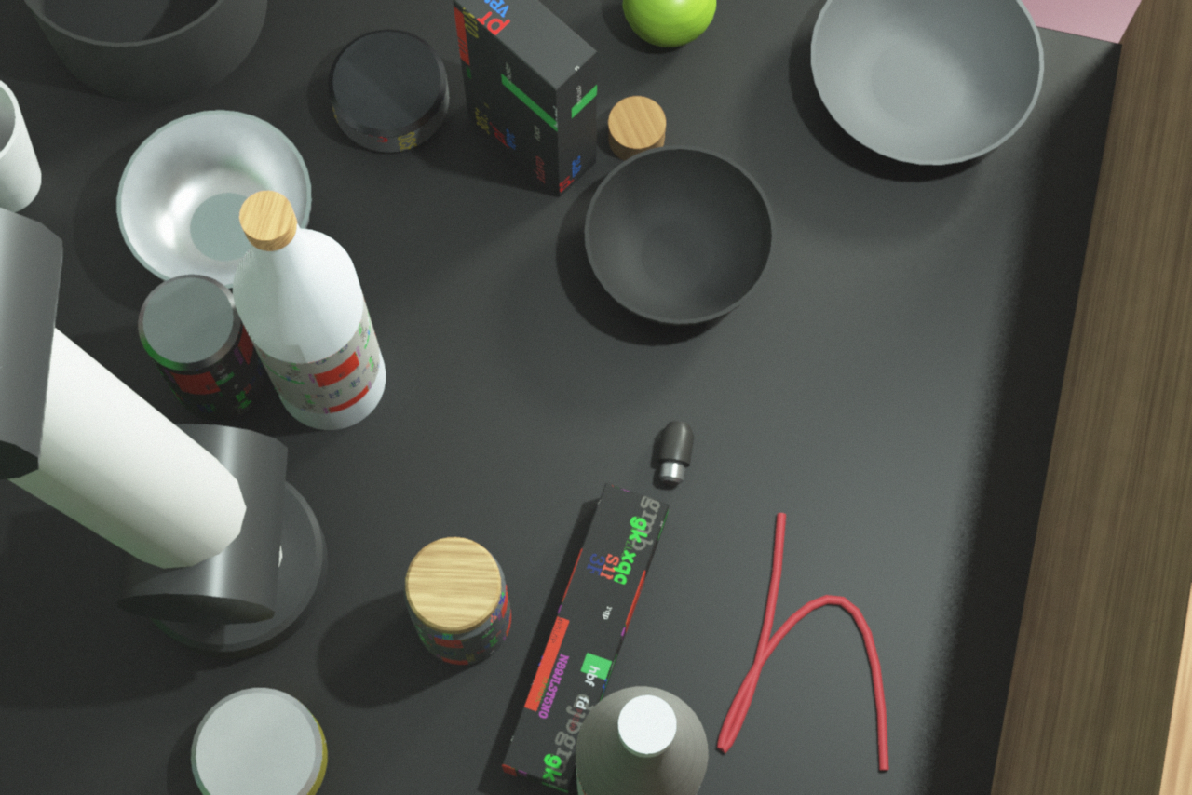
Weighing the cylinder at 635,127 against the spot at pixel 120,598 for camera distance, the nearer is the spot at pixel 120,598.
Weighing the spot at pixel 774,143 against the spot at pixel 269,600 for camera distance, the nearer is the spot at pixel 269,600.
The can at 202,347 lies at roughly 1.31 meters from the camera.
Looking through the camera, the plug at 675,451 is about 1.39 meters away.
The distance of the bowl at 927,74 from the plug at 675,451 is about 0.35 meters.
